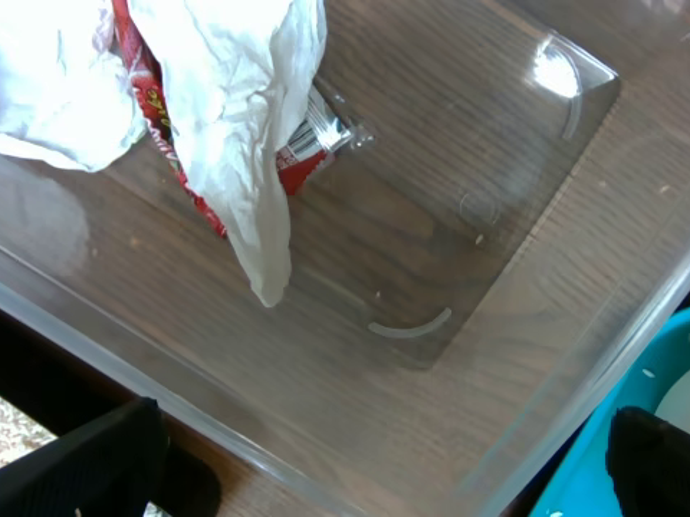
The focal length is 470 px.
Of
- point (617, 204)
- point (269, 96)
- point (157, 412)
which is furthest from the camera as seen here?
point (617, 204)

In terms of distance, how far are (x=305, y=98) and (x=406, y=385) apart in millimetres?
138

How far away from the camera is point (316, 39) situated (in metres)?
0.19

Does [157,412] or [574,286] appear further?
[574,286]

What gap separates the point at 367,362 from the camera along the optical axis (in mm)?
225

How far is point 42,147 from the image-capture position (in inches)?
8.00

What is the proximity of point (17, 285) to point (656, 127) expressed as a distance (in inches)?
12.20

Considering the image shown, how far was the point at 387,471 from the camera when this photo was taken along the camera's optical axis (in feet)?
0.76

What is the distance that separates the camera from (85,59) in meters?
0.20

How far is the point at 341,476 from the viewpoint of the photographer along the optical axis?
0.24 metres

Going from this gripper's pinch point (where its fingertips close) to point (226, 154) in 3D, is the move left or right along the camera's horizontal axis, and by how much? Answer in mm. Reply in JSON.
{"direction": "left", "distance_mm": 50}

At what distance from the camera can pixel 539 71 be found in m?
0.19

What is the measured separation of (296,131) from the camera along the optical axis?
7.89 inches

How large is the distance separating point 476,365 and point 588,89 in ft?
0.44

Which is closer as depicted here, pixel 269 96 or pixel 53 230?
pixel 269 96

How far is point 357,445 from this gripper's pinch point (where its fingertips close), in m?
0.15

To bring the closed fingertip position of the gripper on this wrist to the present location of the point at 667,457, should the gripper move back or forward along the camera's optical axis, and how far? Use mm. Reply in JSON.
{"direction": "back", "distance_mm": 23}

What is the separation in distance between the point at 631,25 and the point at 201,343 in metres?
0.24

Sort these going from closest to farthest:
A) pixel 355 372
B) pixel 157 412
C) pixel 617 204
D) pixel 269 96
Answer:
pixel 157 412 → pixel 269 96 → pixel 617 204 → pixel 355 372

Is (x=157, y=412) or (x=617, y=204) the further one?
(x=617, y=204)

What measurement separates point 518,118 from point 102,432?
0.19 m

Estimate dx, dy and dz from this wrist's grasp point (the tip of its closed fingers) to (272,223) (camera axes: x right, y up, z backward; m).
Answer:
(-0.034, 0.047, -0.078)

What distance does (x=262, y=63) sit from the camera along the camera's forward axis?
0.17m

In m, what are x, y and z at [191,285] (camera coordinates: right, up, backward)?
(-0.073, -0.013, -0.232)

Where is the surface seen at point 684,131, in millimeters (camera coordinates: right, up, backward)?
(147, 55, -187)

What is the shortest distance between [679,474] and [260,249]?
0.13 metres

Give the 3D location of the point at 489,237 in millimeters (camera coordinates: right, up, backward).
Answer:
(66, 9, -207)
